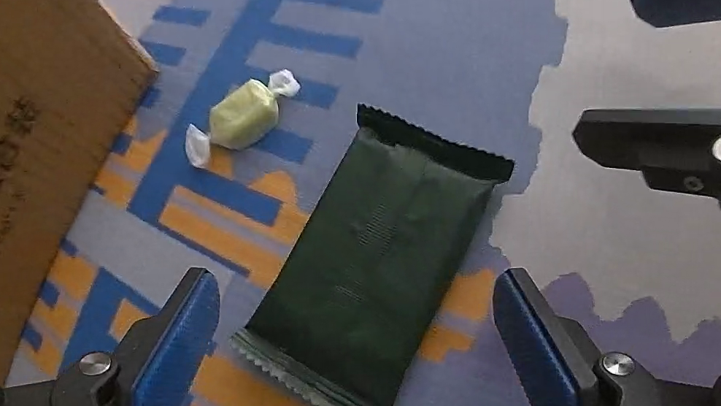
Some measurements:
Operator: What's the actual width across the dark green packet? Report lengths in centimeters.
Robot: 4.6
Operator: Looking at this picture, how long is the pale green candy? Report lengths in centimeters.
Robot: 2.9
Operator: So how far away from us is the pale green candy in this picture? Report lengths in centimeters.
Robot: 15.7
